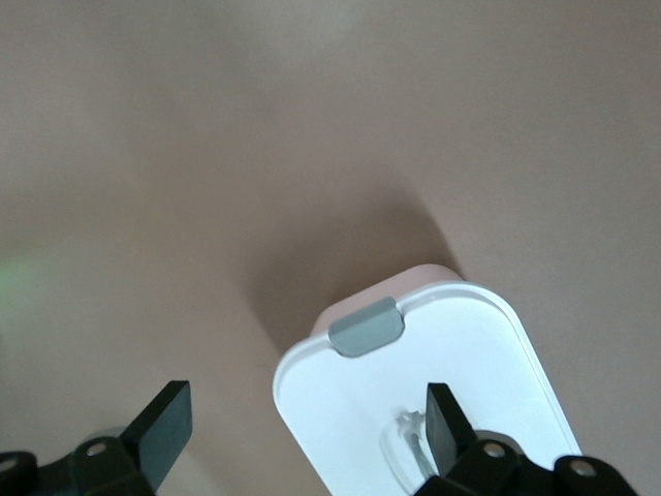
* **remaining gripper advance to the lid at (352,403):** 19.7 cm
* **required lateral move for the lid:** right
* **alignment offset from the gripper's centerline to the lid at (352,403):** 2.7 cm right and 9.5 cm down
